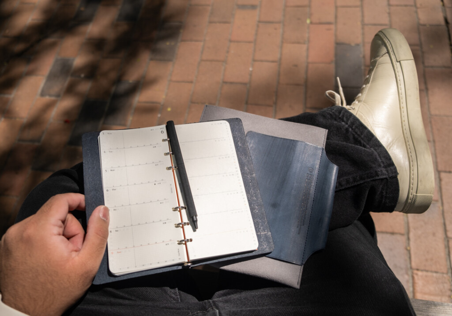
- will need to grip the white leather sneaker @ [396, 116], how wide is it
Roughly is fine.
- roughly 9 cm
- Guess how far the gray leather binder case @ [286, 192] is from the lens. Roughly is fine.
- roughly 54 cm
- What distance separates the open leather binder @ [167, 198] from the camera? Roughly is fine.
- roughly 49 cm
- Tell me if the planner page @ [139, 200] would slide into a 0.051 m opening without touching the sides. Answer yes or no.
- no
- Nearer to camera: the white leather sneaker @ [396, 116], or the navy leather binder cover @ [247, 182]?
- the navy leather binder cover
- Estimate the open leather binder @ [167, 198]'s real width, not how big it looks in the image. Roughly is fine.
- roughly 21 cm
